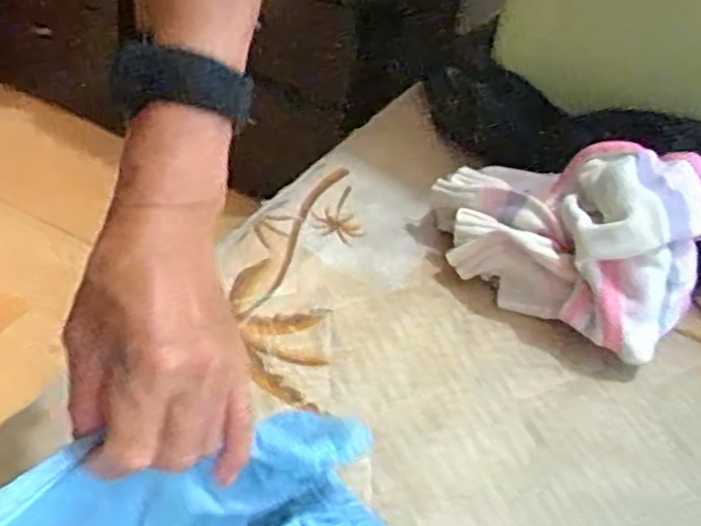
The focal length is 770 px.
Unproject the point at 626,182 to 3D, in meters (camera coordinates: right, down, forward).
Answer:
(0.224, -0.066, 0.638)

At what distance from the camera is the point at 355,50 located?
1.090 meters

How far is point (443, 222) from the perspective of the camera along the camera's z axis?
2.381ft

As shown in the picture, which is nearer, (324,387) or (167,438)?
(167,438)

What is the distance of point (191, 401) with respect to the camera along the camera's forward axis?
31.5cm

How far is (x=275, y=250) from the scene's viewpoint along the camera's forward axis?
656 millimetres

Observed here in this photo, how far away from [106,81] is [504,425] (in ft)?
3.516

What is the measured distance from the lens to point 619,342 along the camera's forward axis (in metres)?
0.617

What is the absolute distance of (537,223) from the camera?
65.9 centimetres

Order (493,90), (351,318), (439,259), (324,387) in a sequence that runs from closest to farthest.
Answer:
1. (324,387)
2. (351,318)
3. (439,259)
4. (493,90)

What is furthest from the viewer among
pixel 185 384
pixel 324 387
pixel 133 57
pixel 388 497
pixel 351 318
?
pixel 133 57

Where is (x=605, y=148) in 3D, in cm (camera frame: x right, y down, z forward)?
(22.7, -10.2, 69.7)

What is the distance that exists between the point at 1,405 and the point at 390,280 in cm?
65.2

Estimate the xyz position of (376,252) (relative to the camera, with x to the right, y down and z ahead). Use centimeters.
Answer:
(2.3, -1.0, 68.8)

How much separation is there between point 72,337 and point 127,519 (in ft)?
0.339

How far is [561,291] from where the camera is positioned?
24.66 inches

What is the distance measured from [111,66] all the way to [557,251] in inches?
38.72

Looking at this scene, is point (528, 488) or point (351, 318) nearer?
point (528, 488)

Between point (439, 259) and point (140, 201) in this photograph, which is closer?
point (140, 201)

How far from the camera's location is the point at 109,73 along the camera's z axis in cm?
134.9

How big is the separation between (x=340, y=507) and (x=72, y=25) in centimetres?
122.0

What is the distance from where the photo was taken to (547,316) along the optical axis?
0.637 metres

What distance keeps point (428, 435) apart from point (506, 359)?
11.4 cm
